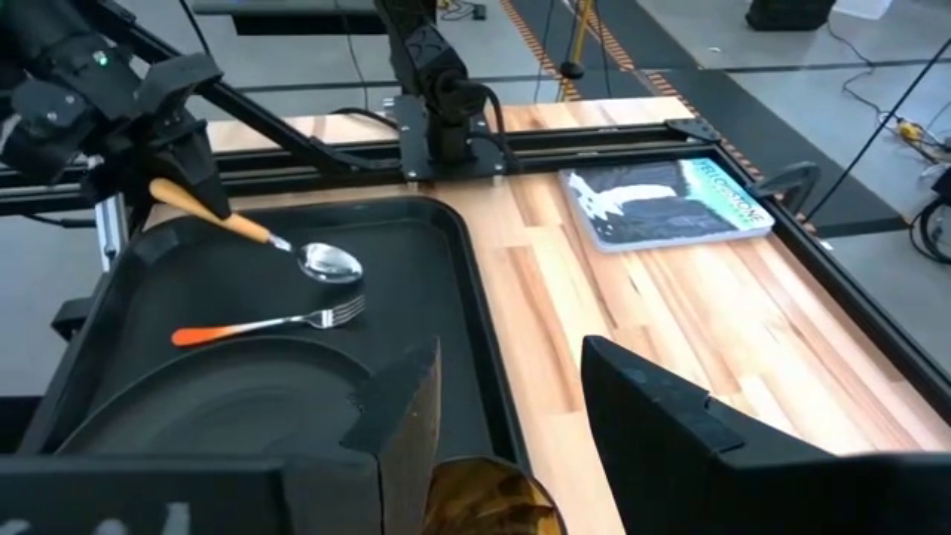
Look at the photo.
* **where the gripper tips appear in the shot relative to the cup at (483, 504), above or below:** above
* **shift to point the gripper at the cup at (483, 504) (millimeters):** 4 left, then 168 down
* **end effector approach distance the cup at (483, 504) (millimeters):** 116
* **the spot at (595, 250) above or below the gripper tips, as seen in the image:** above
